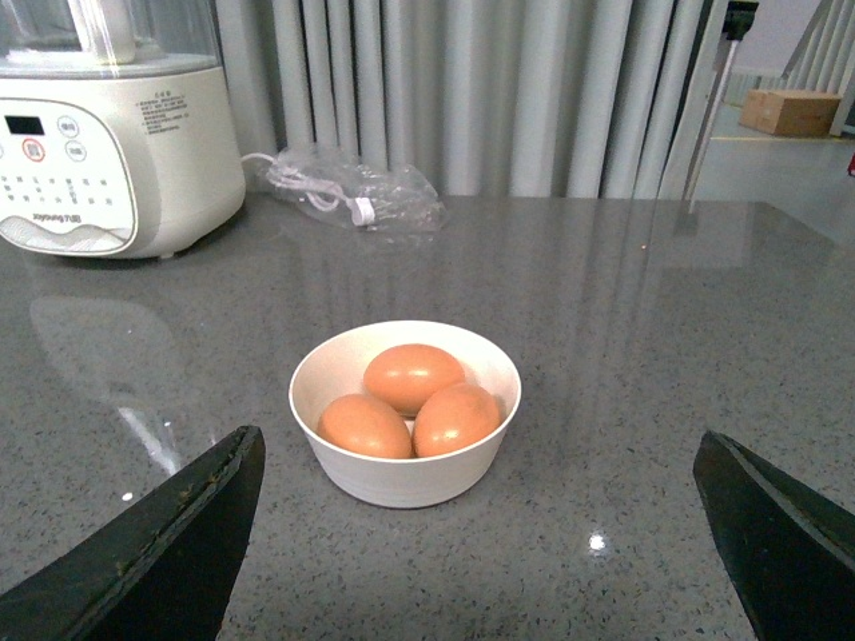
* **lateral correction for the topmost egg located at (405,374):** left by 2 cm
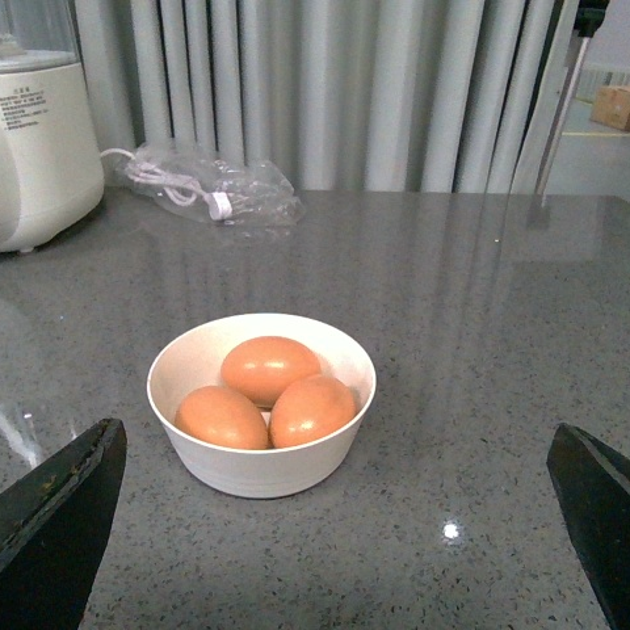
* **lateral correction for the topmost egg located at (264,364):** left by 2 cm
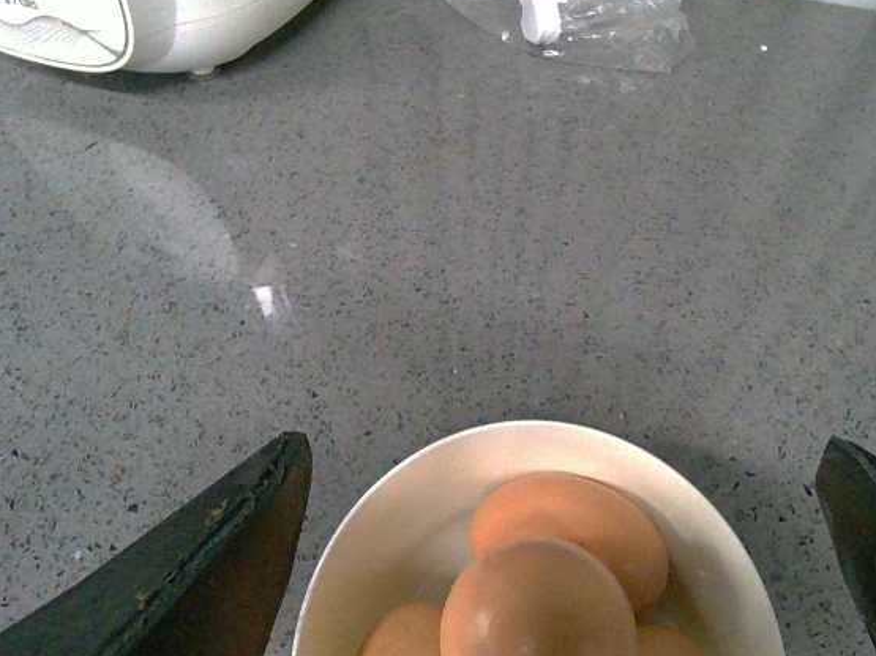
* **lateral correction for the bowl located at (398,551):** left by 4 cm
